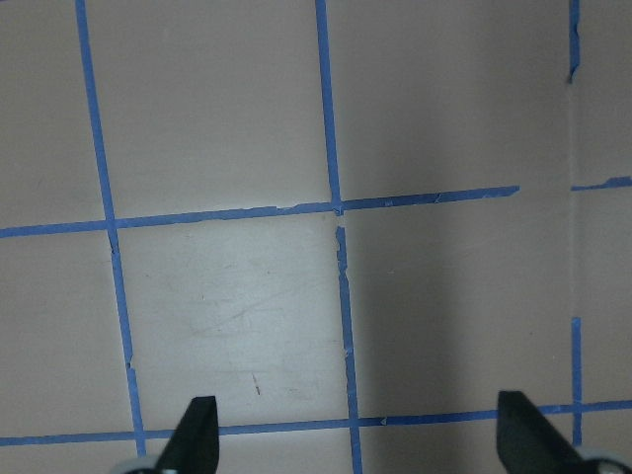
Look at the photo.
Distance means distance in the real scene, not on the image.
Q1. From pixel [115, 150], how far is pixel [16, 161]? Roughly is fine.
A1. 11 centimetres

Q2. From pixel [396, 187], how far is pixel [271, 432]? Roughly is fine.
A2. 30 centimetres

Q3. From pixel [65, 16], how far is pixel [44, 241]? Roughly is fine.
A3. 23 centimetres

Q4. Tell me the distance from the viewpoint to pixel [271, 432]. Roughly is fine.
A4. 51 centimetres

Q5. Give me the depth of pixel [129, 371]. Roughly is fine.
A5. 51 centimetres

